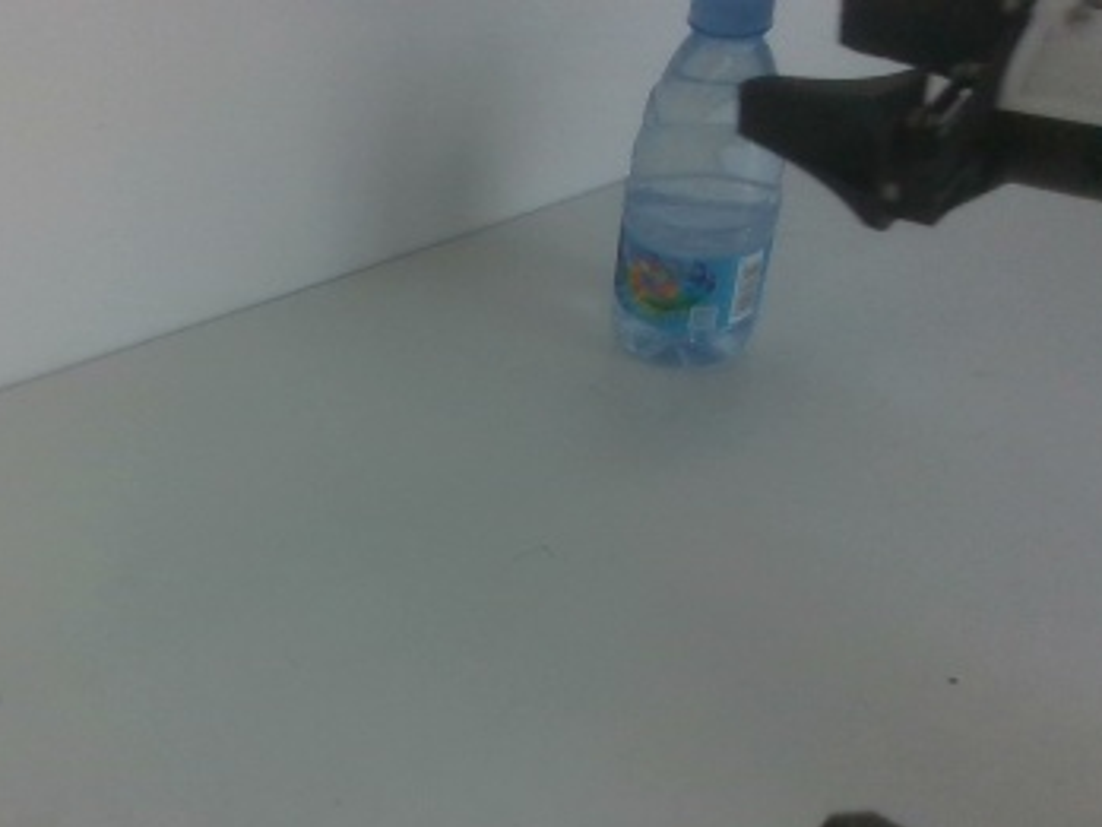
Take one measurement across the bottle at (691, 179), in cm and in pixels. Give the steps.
Physical span: about 6.0 cm
Opposite edges: (630, 172), (778, 189)
Span in pixels = sqrt((778 - 630)^2 + (189 - 172)^2) = 149 px
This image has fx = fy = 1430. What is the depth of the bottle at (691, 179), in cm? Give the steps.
Depth = focal length * physical span / span in pixels = 1430 * 6.0 / 149 = 57.6 cm
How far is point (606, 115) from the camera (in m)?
0.72
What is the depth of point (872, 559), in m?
0.56
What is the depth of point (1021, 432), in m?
0.60
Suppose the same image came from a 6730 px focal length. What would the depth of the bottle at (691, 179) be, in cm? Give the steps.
Depth = focal length * physical span / span in pixels = 6730 * 6.0 / 149 = 271.0 cm
